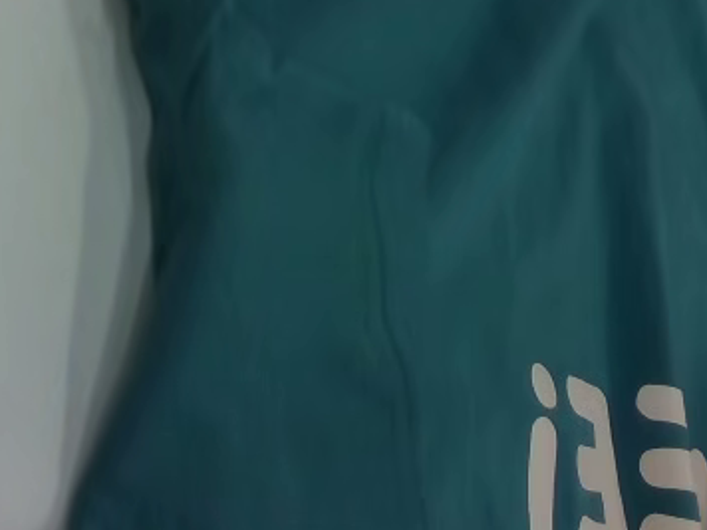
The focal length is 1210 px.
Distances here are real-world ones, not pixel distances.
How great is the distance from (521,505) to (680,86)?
9.11 inches

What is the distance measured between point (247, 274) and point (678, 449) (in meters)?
0.201

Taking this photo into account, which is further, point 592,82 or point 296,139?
point 592,82

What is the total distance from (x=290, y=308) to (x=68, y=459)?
6.3 cm

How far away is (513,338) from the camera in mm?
345

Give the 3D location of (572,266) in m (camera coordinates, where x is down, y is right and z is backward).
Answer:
(0.000, 0.069, -0.389)

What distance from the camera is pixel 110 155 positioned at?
236 millimetres

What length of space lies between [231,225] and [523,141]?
15.7cm

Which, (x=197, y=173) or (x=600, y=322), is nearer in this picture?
(x=197, y=173)

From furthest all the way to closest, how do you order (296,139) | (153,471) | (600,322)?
(600,322), (296,139), (153,471)

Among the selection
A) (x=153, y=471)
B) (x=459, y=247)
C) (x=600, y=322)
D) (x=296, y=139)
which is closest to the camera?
(x=153, y=471)

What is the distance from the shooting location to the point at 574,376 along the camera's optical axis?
1.229 ft

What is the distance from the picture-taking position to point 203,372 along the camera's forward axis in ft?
0.763

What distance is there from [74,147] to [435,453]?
119 millimetres

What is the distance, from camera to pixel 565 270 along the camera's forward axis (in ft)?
1.260

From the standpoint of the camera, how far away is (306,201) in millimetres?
265

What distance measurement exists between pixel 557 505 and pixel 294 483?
12.2cm

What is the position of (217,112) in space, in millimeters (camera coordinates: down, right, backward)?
(-31, -28, -244)

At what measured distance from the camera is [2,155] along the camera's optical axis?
21.4 cm

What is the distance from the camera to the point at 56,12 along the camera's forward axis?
23.2 cm

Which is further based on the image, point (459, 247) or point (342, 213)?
point (459, 247)

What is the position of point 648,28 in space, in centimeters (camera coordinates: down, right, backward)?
(-9.4, 11.6, -48.5)

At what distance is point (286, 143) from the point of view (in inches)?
10.25
